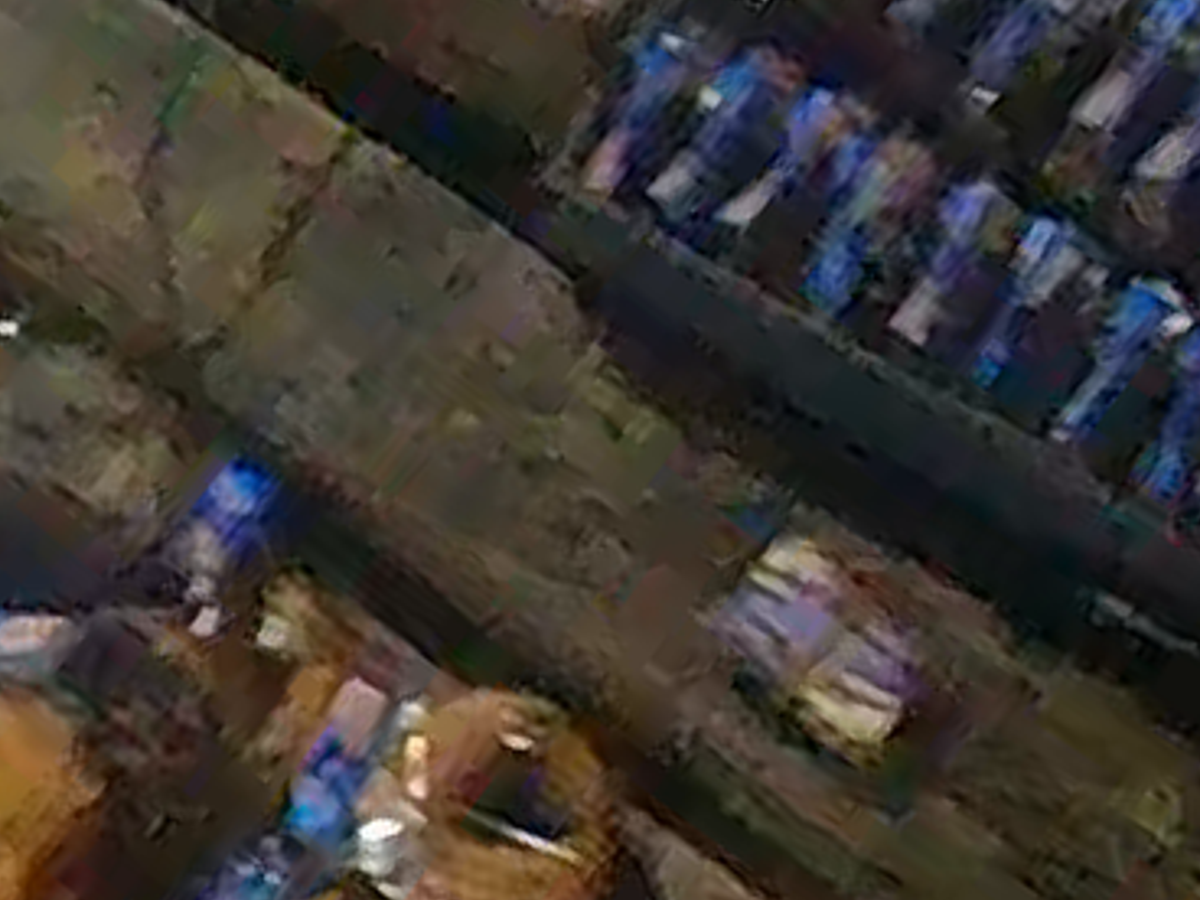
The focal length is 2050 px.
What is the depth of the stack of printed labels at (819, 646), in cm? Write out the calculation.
Opposite edges: (745, 568), (905, 728)
Real size ~ 6.7 cm
Size in the image = sqrt((905 - 745)**2 + (728 - 568)**2) = 226 px
Distance = focal length * real size / size in the image = 2050 * 6.7 / 226 = 60.8 cm
